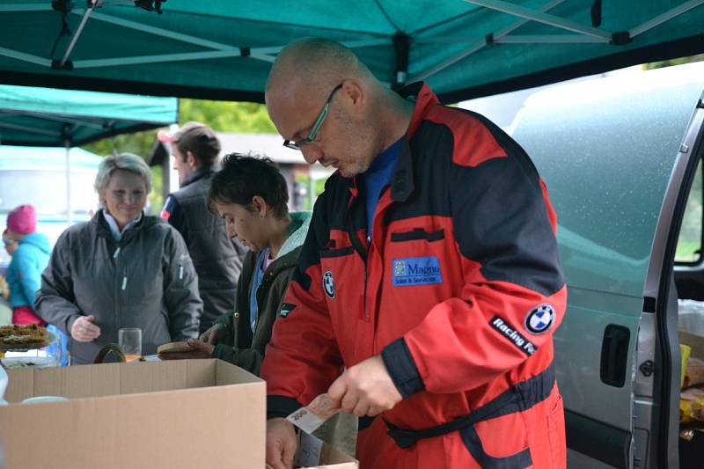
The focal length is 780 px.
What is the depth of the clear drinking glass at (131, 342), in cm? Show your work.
Edges: (130, 327), (130, 361)
True size: about 14.3 cm
Size in pixels = 361 - 327 = 34 px
Distance = focal length * true size / size in pixels = 780 * 14.3 / 34 = 328.1 cm
